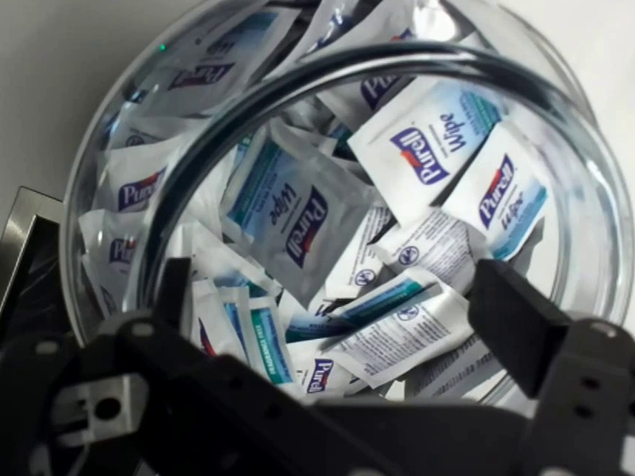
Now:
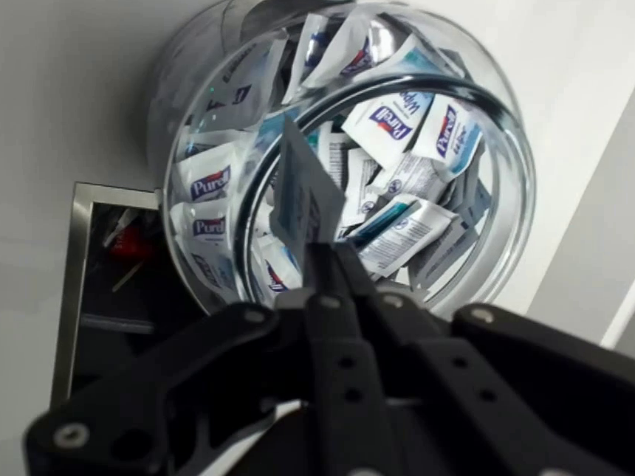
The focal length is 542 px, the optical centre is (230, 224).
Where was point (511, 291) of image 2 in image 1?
hidden
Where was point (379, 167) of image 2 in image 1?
[393, 221]
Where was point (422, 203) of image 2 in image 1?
[444, 288]
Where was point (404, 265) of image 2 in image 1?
[402, 377]
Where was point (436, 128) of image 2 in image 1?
[482, 181]
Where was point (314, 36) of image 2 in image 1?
[336, 16]
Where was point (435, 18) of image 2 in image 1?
[513, 16]
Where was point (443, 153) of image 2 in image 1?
[487, 221]
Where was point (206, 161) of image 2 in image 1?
[145, 159]
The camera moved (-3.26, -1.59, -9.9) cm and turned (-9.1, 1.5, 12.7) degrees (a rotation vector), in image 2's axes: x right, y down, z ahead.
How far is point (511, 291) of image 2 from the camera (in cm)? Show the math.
Same point in image 1: hidden, so can't triangulate
Estimated depth: about 63.4 cm
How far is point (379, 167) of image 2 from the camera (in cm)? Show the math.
Same point in image 1: (393, 221)
Lens distortion: small
Corrected for the turn = (393, 221) rotated by (9.1, -1.5, -12.7) degrees = (366, 100)
Shift in y = 100 - 167 = -67 px
Pixels from centre = 100 - 224 = -124 px
Depth = (focal length * move down - pixels from centre * move ahead) / shift = (542 * (-1.59) - (-124) * (-9.9)) / (-67) = (-861.78 - 1227.6) / (-67) = -2089.38 / (-67) = 31.2 cm
